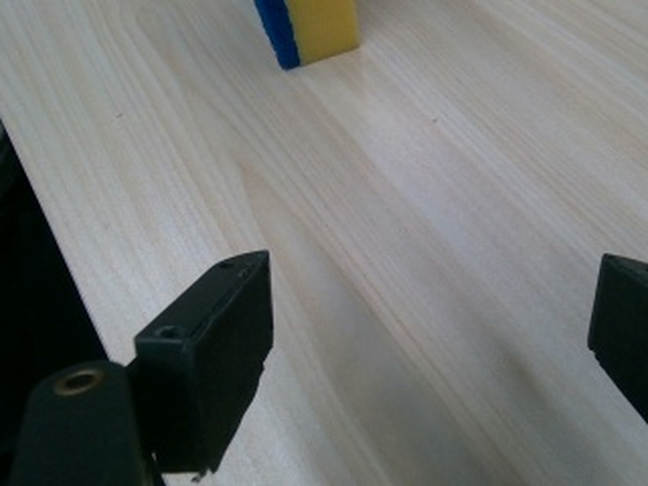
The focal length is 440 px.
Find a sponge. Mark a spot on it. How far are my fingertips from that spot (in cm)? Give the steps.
Where the fingertips would meet: pixel (422, 276), depth ≈ 11.2 cm
Sponge: pixel (308, 25), depth ≈ 16.5 cm
Ahead = object depth − fingertip depth = 16.5 − 11.2 = 5.3 cm
Right of the fingertips ≈ -3.8 cm
Down from the fingertips ≈ -9.1 cm
Distance = √(ahead² + right² + down²) = √(5.3² + (-3.8)² + (-9.1)²) = 11.2 cm
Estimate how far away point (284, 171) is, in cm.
16.0
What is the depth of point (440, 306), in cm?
13.7
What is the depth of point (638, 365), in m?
0.08
